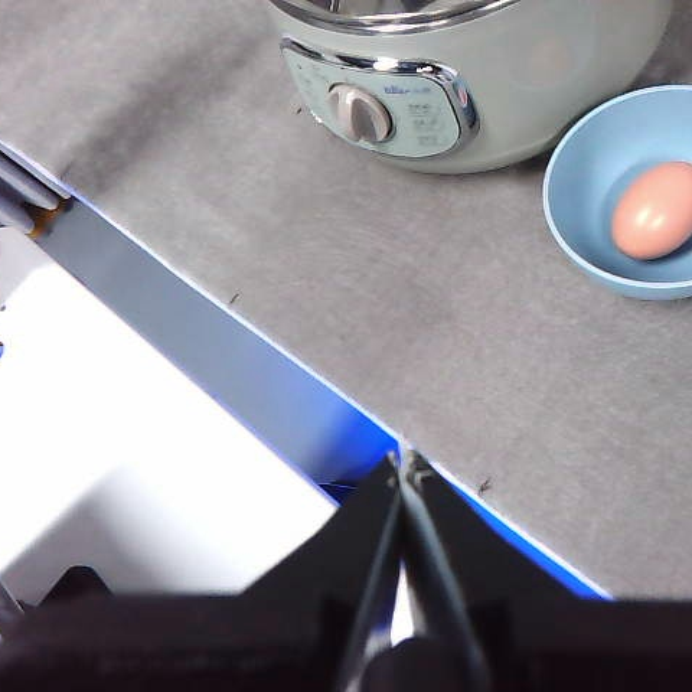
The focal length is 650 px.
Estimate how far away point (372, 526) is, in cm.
9.7
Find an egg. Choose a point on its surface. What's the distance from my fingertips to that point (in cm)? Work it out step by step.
Where the fingertips would meet: pixel (404, 469), depth ≈ 13.4 cm
Egg: pixel (661, 209), depth ≈ 34.3 cm
Ahead = object depth - fingertip depth = 34.3 - 13.4 = 20.9 cm
Right of the fingertips ≈ 13.5 cm
Down from the fingertips ≈ -9.7 cm
Straight-line distance = √(ahead² + right² + down²) = √(20.9² + 13.5² + (-9.7)²) = 26.7 cm
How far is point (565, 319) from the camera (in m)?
0.380
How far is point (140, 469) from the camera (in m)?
0.427
